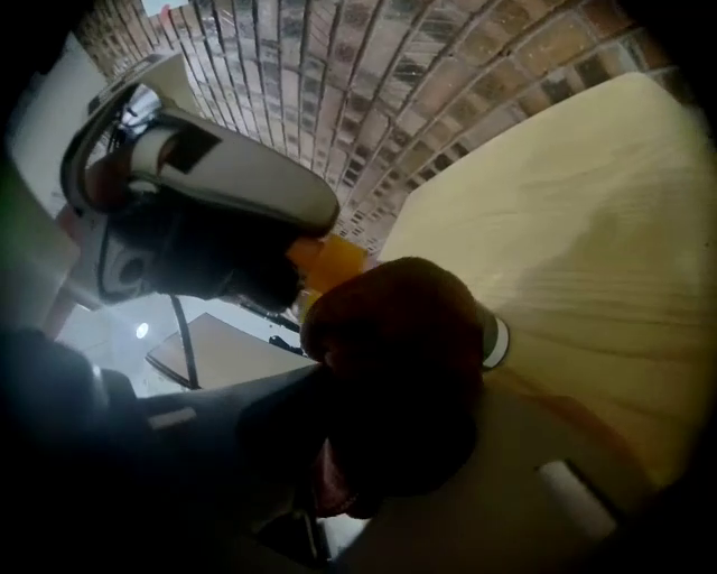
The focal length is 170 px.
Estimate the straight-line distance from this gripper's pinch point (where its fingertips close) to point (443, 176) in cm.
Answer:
43.7

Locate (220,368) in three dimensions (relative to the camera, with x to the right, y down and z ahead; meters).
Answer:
(-1.170, 0.739, 1.095)

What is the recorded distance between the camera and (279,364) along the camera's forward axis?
1.584 metres

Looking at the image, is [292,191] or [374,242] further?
[374,242]

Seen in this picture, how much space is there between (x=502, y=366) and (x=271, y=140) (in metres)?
0.833

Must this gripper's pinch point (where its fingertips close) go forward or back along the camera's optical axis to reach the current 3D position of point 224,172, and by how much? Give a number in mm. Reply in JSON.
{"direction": "back", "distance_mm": 70}

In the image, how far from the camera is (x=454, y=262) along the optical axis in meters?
0.205

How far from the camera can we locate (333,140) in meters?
0.412

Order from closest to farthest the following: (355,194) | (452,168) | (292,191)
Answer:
(292,191), (452,168), (355,194)

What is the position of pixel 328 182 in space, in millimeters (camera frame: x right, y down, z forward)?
(-126, -414, 646)

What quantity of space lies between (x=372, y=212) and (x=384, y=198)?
5.78 inches

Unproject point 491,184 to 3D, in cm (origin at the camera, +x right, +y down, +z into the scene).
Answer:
(19.2, -14.0, 18.9)

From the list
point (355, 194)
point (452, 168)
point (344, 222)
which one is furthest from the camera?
point (344, 222)

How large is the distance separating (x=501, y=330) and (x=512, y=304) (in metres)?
0.030

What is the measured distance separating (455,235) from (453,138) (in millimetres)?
240

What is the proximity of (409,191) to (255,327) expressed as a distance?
5.707 meters

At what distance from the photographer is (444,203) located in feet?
0.955

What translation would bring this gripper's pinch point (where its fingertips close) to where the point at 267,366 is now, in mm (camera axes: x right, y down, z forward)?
(-909, 799, 1359)

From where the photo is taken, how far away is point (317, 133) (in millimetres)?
402

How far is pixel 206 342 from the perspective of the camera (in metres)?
1.227

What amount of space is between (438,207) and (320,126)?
1.299ft

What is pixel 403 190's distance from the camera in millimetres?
503

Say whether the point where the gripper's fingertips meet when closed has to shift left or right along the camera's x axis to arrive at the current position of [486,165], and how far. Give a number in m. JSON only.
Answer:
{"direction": "right", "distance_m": 0.221}

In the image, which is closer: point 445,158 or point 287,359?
point 445,158

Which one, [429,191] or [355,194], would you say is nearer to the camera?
[429,191]

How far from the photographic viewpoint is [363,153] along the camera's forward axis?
0.421 m

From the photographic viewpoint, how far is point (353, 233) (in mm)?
1145
